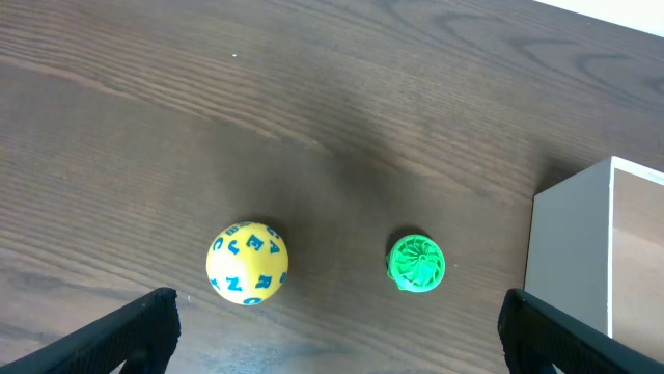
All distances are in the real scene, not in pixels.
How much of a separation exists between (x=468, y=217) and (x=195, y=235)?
0.909 feet

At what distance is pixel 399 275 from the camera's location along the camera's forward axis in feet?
0.997

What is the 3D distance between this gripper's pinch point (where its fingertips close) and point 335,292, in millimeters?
228

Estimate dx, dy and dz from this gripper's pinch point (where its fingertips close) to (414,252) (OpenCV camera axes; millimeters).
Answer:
(75, 26, 214)

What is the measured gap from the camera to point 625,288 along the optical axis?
34.5 cm

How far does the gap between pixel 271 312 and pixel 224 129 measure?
0.636ft

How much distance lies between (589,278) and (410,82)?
0.275 meters

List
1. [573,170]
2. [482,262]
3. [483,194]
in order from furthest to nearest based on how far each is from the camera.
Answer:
[573,170], [483,194], [482,262]

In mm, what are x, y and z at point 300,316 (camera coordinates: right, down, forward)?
(-30, 115, 302)

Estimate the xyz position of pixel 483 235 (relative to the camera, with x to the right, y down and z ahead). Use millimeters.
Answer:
(158, 50, 353)

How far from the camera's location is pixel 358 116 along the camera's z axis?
388 millimetres

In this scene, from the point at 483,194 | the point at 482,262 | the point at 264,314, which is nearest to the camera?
the point at 264,314

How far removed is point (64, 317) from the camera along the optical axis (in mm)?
278

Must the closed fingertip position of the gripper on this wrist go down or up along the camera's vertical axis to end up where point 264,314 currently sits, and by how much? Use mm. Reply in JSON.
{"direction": "down", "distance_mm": 79}

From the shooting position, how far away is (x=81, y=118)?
34.5cm

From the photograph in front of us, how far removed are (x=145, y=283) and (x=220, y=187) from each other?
108mm

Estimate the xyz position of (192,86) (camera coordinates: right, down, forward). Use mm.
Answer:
(-159, -113, 376)

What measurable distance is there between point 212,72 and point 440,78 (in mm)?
277

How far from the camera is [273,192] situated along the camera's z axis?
0.342m

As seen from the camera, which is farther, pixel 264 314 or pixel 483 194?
pixel 483 194

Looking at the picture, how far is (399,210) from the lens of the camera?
352mm

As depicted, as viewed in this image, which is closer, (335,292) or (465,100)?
(335,292)

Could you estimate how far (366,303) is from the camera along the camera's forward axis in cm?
31.3

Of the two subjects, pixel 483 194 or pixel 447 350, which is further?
pixel 483 194

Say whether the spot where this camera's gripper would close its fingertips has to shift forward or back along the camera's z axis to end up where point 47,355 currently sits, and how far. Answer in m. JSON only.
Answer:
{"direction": "back", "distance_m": 0.036}

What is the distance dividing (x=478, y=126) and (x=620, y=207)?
0.162 meters

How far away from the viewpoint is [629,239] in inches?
14.44
